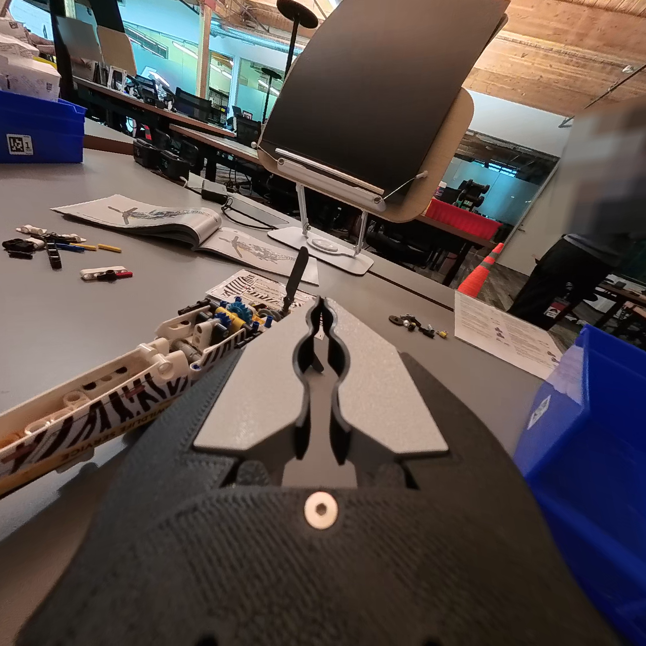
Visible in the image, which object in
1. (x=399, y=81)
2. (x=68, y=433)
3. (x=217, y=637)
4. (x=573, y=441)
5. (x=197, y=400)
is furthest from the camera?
(x=399, y=81)

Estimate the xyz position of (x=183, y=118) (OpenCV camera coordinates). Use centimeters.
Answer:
(-107.0, -156.2, 207.5)

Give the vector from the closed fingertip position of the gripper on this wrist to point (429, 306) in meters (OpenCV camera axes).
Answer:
(0.206, -0.017, 0.371)

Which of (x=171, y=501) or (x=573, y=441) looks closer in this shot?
(x=171, y=501)

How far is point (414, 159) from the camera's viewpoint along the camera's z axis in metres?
0.443

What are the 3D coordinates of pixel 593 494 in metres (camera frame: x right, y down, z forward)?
(0.238, 0.152, 0.239)

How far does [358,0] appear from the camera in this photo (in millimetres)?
514

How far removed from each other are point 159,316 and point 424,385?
0.843 feet

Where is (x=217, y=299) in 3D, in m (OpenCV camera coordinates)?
(-0.122, -0.027, 0.312)

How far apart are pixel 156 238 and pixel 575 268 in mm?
1893

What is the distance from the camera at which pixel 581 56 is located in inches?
162.61

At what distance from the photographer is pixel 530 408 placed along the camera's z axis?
32.9 cm

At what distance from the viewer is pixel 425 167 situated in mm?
448

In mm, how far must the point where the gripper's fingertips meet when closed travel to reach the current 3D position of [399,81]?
517

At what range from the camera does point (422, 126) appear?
44.2 cm

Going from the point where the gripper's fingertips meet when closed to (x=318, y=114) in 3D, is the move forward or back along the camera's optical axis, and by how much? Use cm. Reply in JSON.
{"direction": "forward", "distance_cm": 32.8}

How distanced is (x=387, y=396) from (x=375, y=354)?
19mm

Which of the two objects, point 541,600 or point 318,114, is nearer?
point 541,600

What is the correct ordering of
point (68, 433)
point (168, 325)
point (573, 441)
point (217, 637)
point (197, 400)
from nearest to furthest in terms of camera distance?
1. point (217, 637)
2. point (197, 400)
3. point (68, 433)
4. point (168, 325)
5. point (573, 441)

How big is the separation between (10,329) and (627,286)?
20.166ft

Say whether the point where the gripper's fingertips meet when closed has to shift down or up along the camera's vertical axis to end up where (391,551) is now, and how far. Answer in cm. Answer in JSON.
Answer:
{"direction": "down", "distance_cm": 5.2}

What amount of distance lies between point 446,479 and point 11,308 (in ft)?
1.026

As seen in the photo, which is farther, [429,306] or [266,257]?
[429,306]

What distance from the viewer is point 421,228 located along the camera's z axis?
172.3cm

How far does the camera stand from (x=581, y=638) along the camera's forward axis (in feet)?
0.125

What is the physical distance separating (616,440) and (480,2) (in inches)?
29.08

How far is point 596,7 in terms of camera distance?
3403mm
